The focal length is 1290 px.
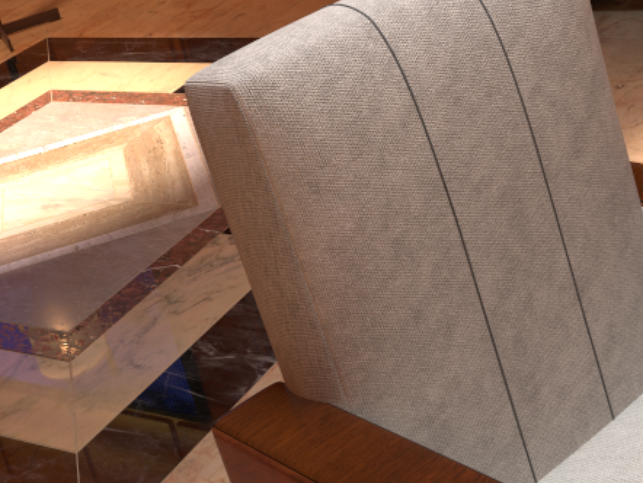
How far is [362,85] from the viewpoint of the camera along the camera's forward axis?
138cm

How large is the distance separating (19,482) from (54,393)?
28 cm

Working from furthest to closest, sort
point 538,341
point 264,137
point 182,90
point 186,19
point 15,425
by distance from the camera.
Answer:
point 186,19 > point 182,90 > point 15,425 > point 538,341 > point 264,137

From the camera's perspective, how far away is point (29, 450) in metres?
2.58

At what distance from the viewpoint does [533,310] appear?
1.54 metres

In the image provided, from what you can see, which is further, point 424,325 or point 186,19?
point 186,19

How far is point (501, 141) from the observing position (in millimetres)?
1485

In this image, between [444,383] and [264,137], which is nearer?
[264,137]

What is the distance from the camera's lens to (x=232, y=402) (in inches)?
101

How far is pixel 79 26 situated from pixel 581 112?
3883 millimetres

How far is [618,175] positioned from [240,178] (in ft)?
1.74

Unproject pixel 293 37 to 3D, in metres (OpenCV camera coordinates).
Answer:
(-0.03, -0.22, 1.38)

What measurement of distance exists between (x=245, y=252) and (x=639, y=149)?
1.90 metres

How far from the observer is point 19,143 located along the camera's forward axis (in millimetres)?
4113

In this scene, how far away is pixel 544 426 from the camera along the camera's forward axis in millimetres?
1578

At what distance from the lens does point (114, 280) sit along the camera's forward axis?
313cm

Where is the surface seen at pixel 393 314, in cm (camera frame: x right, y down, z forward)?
(8, 8, 143)

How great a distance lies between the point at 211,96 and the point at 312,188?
143 millimetres

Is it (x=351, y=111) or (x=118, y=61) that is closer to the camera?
(x=351, y=111)

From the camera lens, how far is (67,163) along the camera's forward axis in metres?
3.87

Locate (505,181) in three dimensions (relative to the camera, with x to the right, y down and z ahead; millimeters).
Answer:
(214, -70, 1494)

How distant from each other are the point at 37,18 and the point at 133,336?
2.76m

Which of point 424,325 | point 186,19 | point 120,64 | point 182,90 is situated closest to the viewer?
point 424,325
